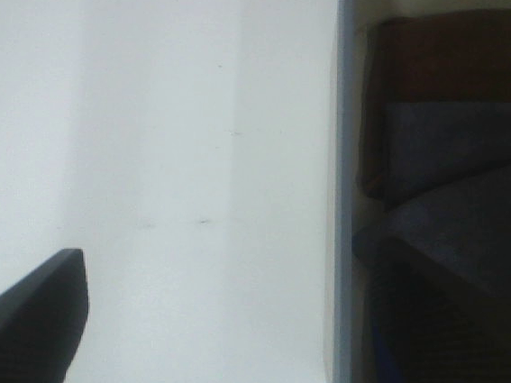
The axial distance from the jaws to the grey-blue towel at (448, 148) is 238 mm.
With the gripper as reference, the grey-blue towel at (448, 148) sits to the right.
